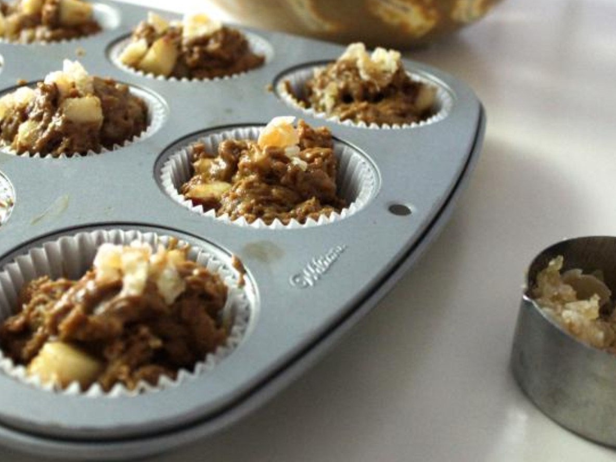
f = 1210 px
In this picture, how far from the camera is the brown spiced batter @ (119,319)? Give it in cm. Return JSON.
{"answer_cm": 28.5}

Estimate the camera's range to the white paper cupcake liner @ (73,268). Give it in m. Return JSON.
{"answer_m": 0.333}

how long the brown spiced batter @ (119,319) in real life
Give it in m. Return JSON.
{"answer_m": 0.055}

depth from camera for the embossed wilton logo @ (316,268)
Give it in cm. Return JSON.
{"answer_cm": 31.2}

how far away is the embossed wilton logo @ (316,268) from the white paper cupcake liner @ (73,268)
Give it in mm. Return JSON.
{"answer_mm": 69}

